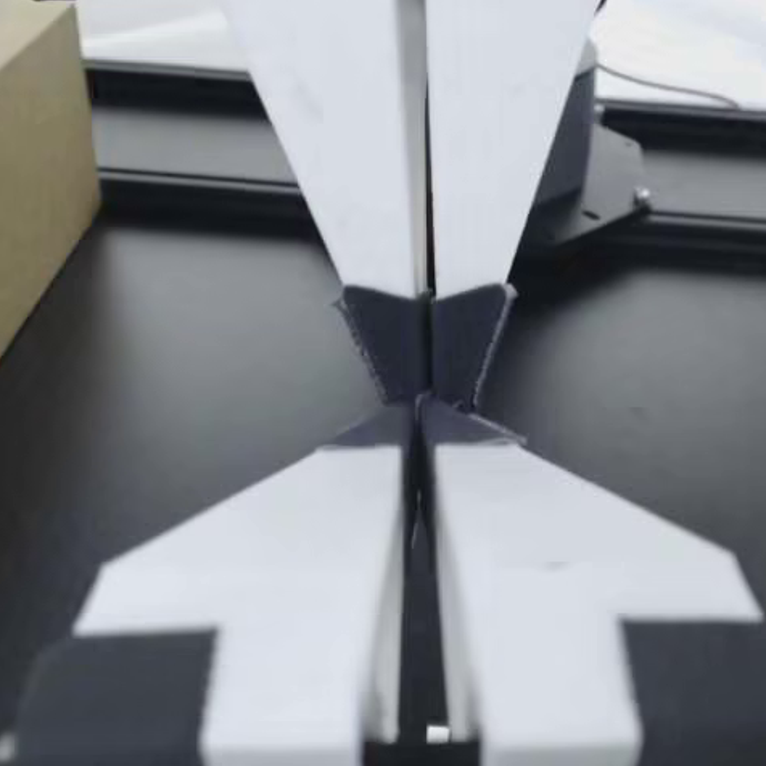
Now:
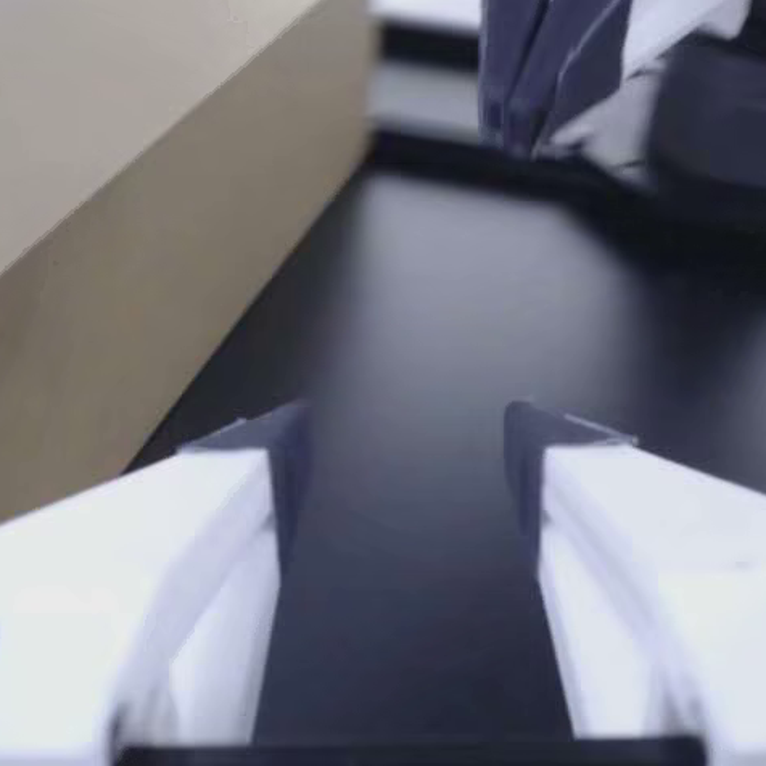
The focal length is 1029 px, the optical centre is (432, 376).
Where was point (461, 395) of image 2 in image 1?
[221, 456]
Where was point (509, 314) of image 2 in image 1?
[265, 363]
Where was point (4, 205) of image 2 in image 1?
out of view
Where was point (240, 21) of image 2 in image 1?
out of view
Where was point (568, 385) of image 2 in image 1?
[333, 430]
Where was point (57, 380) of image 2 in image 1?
out of view
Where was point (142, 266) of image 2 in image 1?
out of view
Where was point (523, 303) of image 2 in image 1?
[279, 349]
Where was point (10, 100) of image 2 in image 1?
out of view
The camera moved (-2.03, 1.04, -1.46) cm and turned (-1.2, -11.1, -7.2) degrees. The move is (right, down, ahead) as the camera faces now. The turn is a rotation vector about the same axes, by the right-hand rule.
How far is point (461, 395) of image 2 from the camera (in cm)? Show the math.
In image 1: (221, 456)
Lens distortion: small
Without the rotation = (221, 456) rotated by (1.2, 11.1, 7.2) degrees = (416, 419)
Parallax in x = 416 - 461 = -45 px
Pixels from centre = 416 - 432 = -16 px
Depth = (focal length × move right - pixels from centre × move ahead) / parallax = (1029 × (-2.03) - (-16) × (-1.46)) / (-45) = (-2088.87 - 23.36) / (-45) = -2112.23 / (-45) = 46.9 cm
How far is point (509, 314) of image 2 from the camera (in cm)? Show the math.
In image 1: (265, 363)
Lens distortion: small
Without the rotation = (265, 363) rotated by (1.2, 11.1, 7.2) degrees = (470, 334)
Parallax in x = 470 - 509 = -39 px
Pixels from centre = 470 - 432 = 38 px
Depth = (focal length × move right - pixels from centre × move ahead) / parallax = (1029 × (-2.03) - 38 × (-1.46)) / (-39) = (-2088.87 - (-55.48)) / (-39) = -2033.39 / (-39) = 52.1 cm
